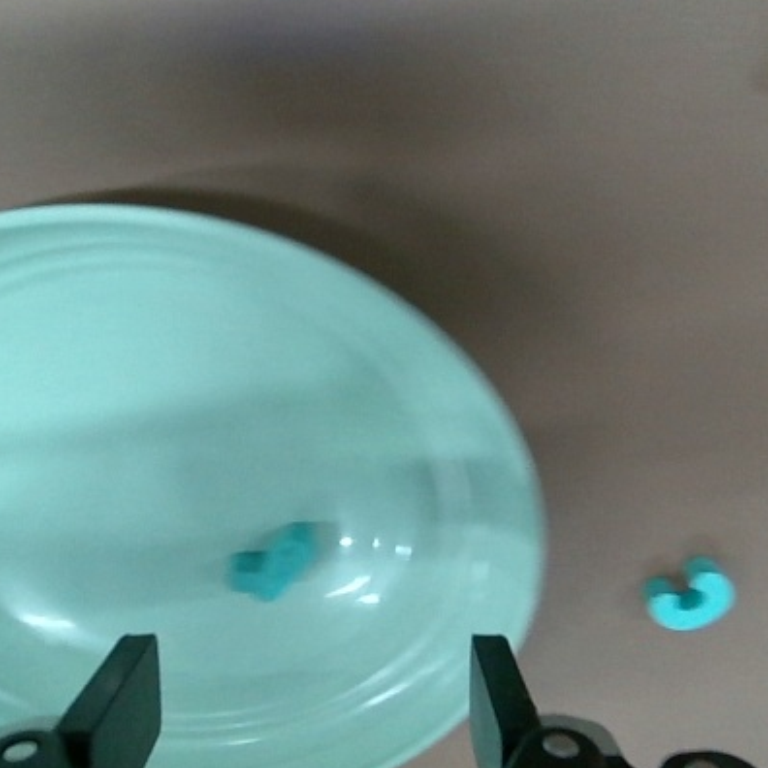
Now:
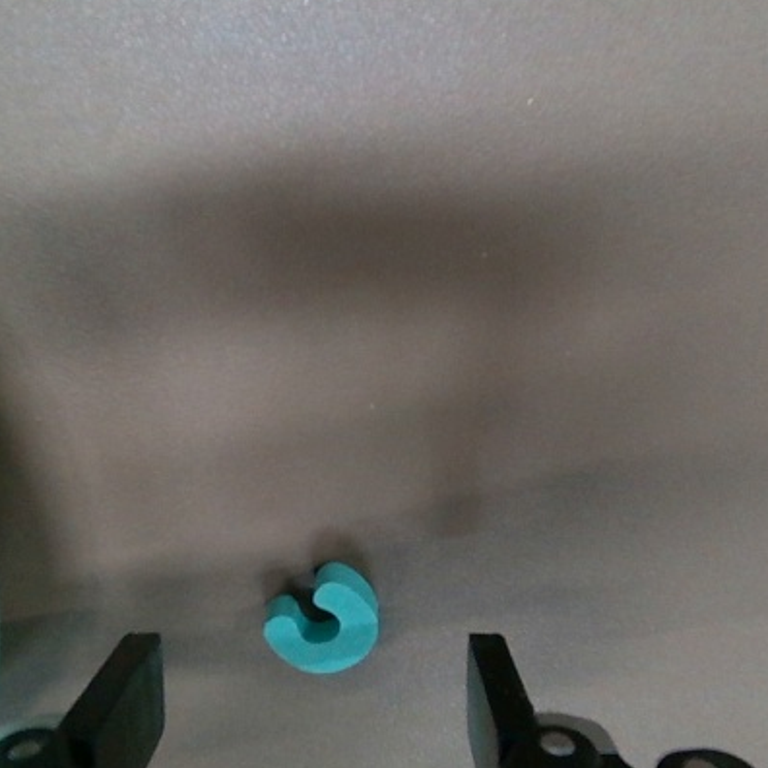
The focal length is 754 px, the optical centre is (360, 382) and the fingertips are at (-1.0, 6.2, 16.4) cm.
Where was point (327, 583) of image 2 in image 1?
[695, 571]
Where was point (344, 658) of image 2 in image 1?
[711, 615]
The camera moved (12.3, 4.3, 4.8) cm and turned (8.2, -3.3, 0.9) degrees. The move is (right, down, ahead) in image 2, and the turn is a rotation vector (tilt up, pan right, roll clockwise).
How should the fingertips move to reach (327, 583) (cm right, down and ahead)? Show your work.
Same point in image 1: (695, 571)
Lens distortion: small
Without the rotation = (695, 571) rotated by (-8.2, 3.3, -0.9) degrees = (771, 692)
Parallax in x = 771 − 327 = 444 px
Pixels from centre = 771 − 360 = 411 px
Depth = (focal length × move right − pixels from centre × move ahead) / parallax = (754 × 12.3 − 411 × 4.8) / 444 = (9274.2 − 1972.8) / 444 = 7301.4 / 444 = 16.4 cm
Right of the camera = (x − centre x) × depth / focal length = (327 − 360) × 16.4 / 754 = -0.7 cm
Down from the camera = (y − centre y) × depth / focal length = (583 − 382) × 16.4 / 754 = 4.4 cm
Offset = (right, down, depth) − fingertips = (-0.7, 4.4, 16.4) − (-1.0, 6.2, 16.4) = (0.3, -1.8, 0.0) cm
Between the fingers? no
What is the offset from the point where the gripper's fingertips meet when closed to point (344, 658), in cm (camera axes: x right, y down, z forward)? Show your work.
Same point in image 1: (711, 615)
Lens distortion: small
Without the rotation = (711, 615) rotated by (-8.2, 3.3, -0.9) degrees = (793, 742)
Parallax in x = 793 − 344 = 449 px
Pixels from centre = 793 − 360 = 433 px
Depth = (focal length × move right − pixels from centre × move ahead) / parallax = (754 × 12.3 − 433 × 4.8) / 449 = (9274.2 − 2078.4) / 449 = 7195.8 / 449 = 16.0 cm
Right of the camera = (x − centre x) × depth / focal length = (344 − 360) × 16.0 / 754 = -0.3 cm
Down from the camera = (y − centre y) × depth / focal length = (658 − 382) × 16.0 / 754 = 5.9 cm
Offset = (right, down, depth) − fingertips = (-0.3, 5.9, 16.0) − (-1.0, 6.2, 16.4) = (0.7, -0.3, -0.4) cm
Between the fingers? yes
